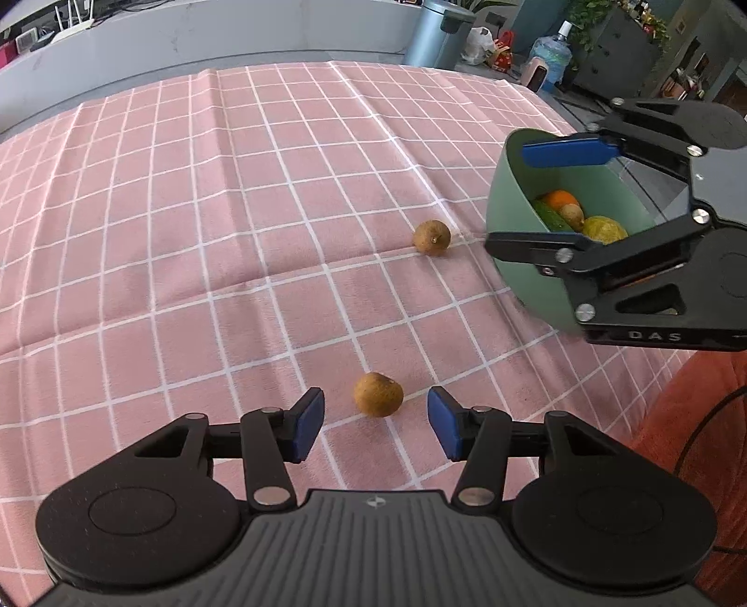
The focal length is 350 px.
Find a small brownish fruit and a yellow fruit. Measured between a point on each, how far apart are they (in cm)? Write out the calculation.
Small brownish fruit: pixel (432, 236), depth ~ 23.7 cm
Yellow fruit: pixel (377, 395), depth ~ 17.6 cm
Gap in the image plane ~ 10.2 cm
Depth gap = 23.7 - 17.6 = 6.1 cm
Distance = sqrt(gap in the image plane**2 + depth gap**2) = sqrt(10.2**2 + 6.1**2) = 11.9 cm
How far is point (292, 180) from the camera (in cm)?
26.1
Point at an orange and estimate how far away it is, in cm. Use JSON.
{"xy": [556, 199], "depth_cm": 28.6}
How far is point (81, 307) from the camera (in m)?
0.168
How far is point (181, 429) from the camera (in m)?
0.081
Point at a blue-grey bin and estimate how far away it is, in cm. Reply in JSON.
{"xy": [444, 24], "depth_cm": 105.8}
